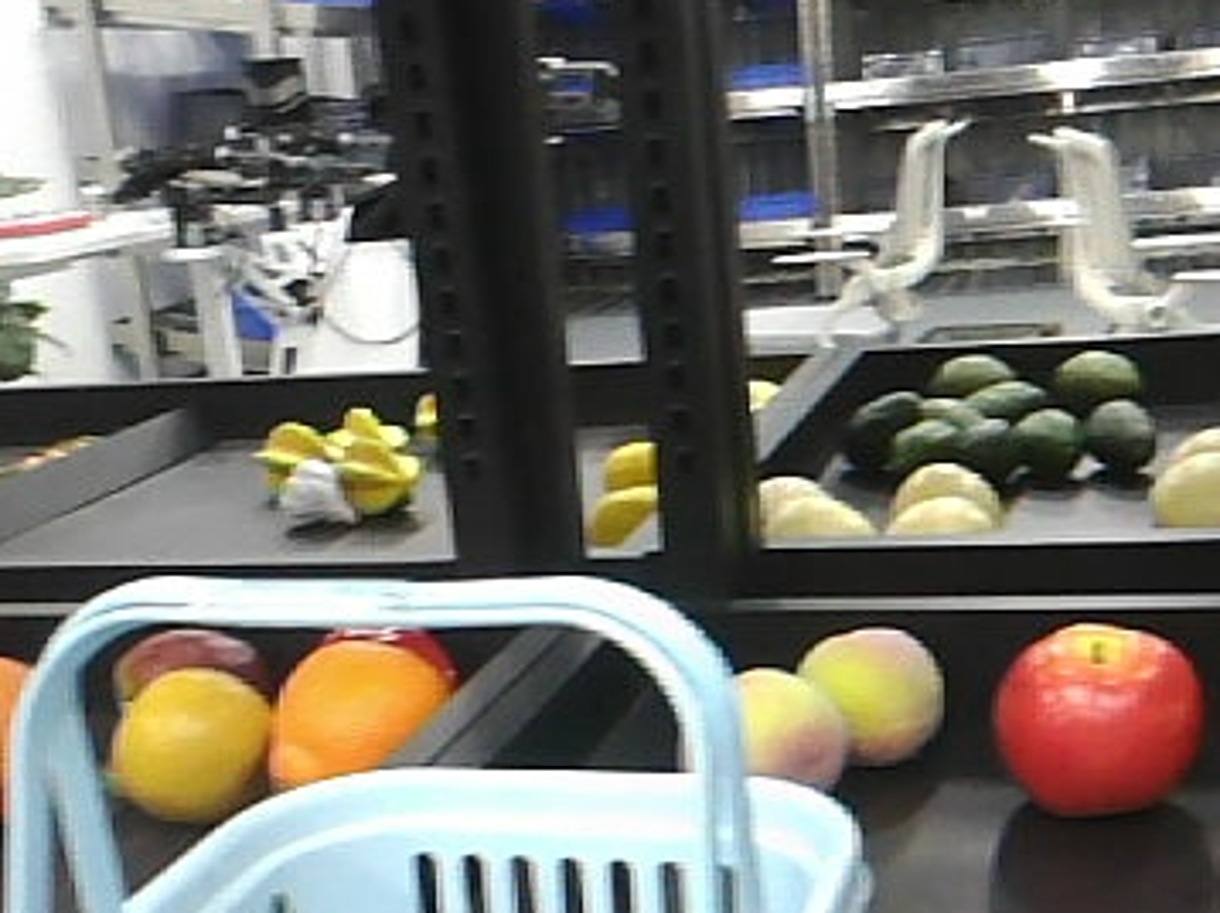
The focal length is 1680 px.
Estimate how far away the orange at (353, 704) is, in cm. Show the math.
Real size ≈ 8.8 cm
Edge pixels: (275, 723), (444, 683)
Size in the image = √((444 - 275)² + (723 - 683)²) = 174 px
Distance = focal length × real size / size in the image = 1680 × 8.8 / 174 = 85.0 cm
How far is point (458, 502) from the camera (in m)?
1.015
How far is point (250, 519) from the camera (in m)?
1.559
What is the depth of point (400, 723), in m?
0.867
